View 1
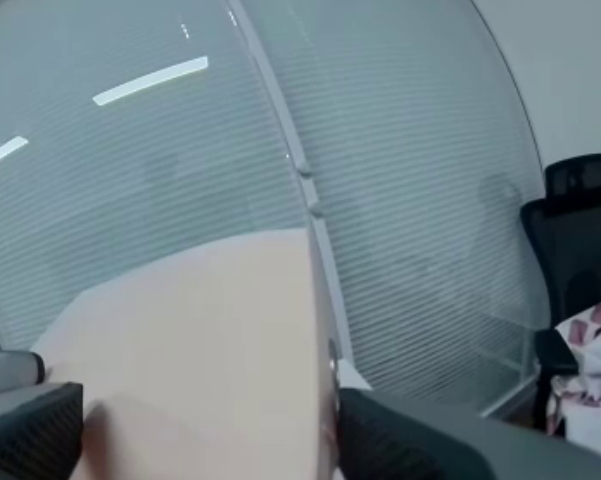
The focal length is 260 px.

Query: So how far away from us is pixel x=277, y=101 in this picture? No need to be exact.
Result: 665 millimeters.
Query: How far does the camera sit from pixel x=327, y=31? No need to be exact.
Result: 720 millimeters.
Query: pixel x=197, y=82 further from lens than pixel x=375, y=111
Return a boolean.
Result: False
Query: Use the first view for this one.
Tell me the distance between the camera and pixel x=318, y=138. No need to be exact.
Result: 710 millimeters.
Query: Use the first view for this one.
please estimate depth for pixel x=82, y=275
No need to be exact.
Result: 534 millimeters.
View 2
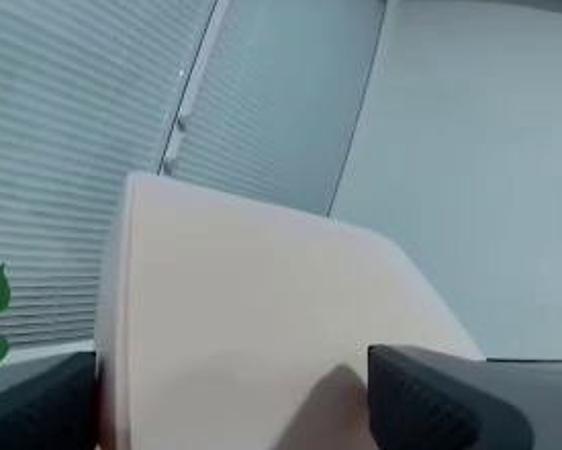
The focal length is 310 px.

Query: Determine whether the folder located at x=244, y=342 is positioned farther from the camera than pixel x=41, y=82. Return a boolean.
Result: False
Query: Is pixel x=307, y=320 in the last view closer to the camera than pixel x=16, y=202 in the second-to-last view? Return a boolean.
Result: True
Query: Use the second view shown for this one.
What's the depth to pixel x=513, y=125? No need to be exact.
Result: 1392 millimeters.
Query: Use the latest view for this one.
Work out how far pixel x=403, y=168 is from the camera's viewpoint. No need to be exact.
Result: 1545 millimeters.
